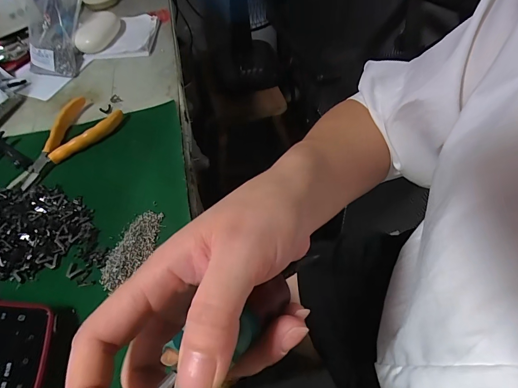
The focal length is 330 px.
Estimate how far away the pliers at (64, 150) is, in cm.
40.0
